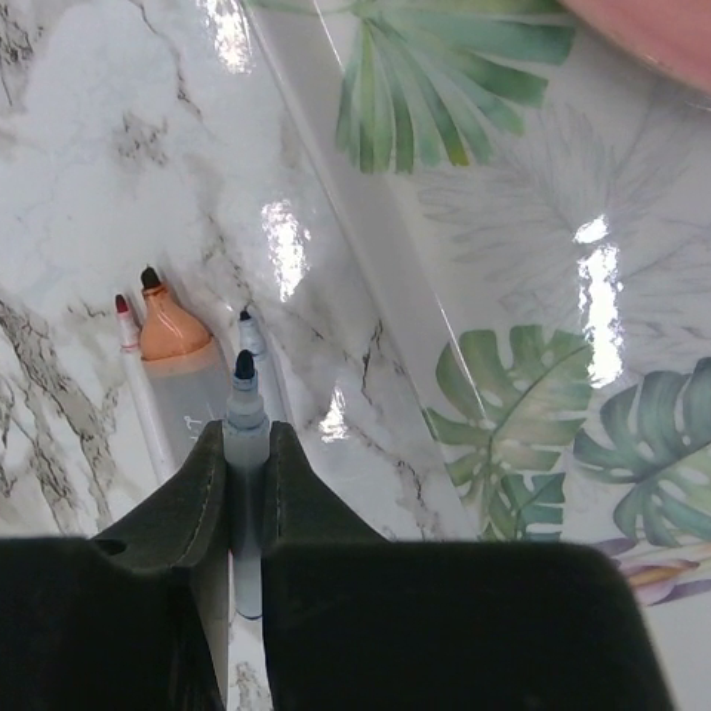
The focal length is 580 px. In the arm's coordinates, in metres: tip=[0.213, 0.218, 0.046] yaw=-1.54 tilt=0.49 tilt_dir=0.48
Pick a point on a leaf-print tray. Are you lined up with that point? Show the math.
Leaf-print tray: pixel (538, 199)
Going straight down, the gripper lands at: (282, 378)
Gap right in the image ≈ 0.063 m
Gap up in the image ≈ 0.057 m
Image right, in the arm's axes = (cos(yaw), sin(yaw)) = (cos(-1.54), sin(-1.54)) = (0.031, -1.000)
Image up, in the arm's axes = (-sin(yaw), cos(yaw)) = (1.000, 0.031)
Move = gap right × image right + gap up × image up = 0.063 × (0.031, -1.000) + 0.057 × (1.000, 0.031) = (0.059, -0.061) m
Target = tip + move = (0.213, 0.218) + (0.059, -0.061) = (0.272, 0.157) m
Distance to move = √(0.059² + (-0.061)²) = 0.085 m
Lined up (within 0.02 m)? 0.085 ≥ 0.02, so no
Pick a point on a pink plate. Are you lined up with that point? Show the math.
Pink plate: pixel (691, 37)
Going straight down, the gripper lands at: (282, 378)
Gap right in the image ≈ 0.082 m
Gap up in the image ≈ 0.089 m
Image right, in the arm's axes = (cos(yaw), sin(yaw)) = (cos(-1.54), sin(-1.54)) = (0.031, -1.000)
Image up, in the arm's axes = (-sin(yaw), cos(yaw)) = (1.000, 0.031)
Move = gap right × image right + gap up × image up = 0.082 × (0.031, -1.000) + 0.089 × (1.000, 0.031) = (0.092, -0.079) m
Target = tip + move = (0.213, 0.218) + (0.092, -0.079) = (0.305, 0.139) m
Distance to move = √(0.092² + (-0.079)²) = 0.121 m
Lined up (within 0.02 m)? 0.121 ≥ 0.02, so no
